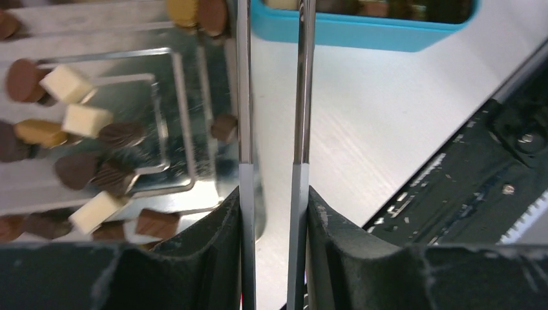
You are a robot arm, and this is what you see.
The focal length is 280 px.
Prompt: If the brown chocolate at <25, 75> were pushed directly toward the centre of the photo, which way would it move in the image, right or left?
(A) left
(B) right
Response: (B) right

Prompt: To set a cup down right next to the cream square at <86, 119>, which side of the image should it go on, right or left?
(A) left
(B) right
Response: (A) left

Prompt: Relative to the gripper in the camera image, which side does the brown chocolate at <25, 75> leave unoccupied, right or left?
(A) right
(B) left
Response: (A) right

